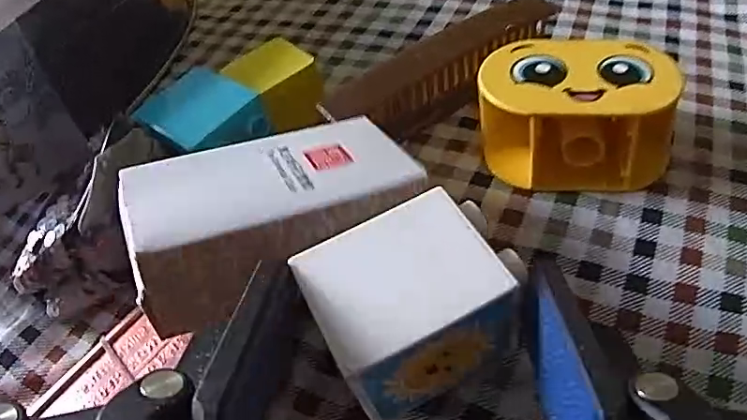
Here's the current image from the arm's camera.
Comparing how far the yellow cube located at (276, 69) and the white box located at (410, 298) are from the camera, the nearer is the white box.
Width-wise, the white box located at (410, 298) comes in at 1.5 inches.
